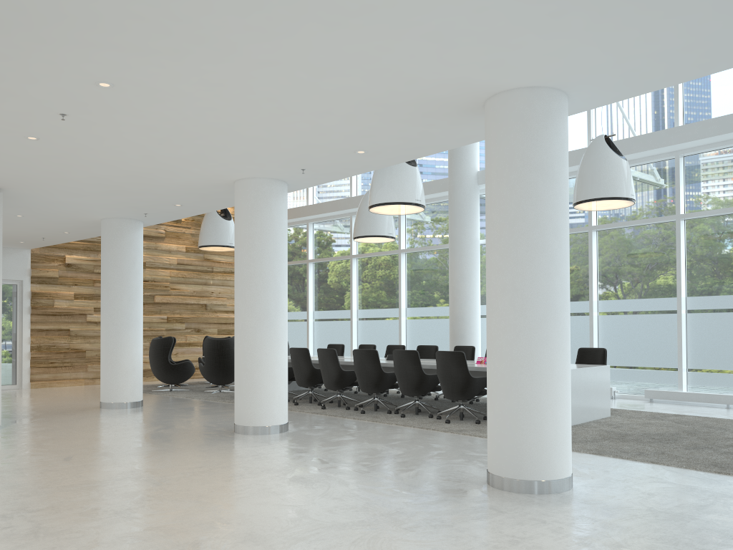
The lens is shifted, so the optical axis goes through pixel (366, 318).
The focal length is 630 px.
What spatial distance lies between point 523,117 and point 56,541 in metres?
4.31

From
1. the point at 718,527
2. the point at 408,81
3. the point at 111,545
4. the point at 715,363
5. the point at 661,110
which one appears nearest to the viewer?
the point at 111,545

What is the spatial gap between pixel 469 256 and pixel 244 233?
21.5 feet

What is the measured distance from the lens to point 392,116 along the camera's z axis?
5.51m

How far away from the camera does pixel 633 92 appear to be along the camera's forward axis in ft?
16.4

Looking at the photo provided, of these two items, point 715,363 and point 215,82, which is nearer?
point 215,82

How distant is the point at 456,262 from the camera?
13215mm

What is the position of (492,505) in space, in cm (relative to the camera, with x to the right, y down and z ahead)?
(89, 132, 448)

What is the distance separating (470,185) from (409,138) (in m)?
7.32

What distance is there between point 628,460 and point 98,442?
221 inches

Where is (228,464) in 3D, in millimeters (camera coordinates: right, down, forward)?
(-1286, 1356, 5923)

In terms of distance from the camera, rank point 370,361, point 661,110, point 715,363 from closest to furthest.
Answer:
point 370,361 < point 715,363 < point 661,110

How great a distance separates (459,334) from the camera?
13.1m

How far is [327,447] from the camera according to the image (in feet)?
22.1

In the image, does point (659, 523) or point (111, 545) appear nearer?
point (111, 545)

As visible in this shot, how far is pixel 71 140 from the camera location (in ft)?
20.2

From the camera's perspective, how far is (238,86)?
4.82 metres

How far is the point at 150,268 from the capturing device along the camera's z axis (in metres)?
16.1

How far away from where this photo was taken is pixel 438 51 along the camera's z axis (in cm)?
424

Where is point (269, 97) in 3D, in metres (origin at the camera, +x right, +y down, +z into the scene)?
(-0.77, -1.76, 5.06)

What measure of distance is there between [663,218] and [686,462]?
6.36m

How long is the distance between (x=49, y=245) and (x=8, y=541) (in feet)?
39.8

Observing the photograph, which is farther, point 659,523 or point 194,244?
point 194,244
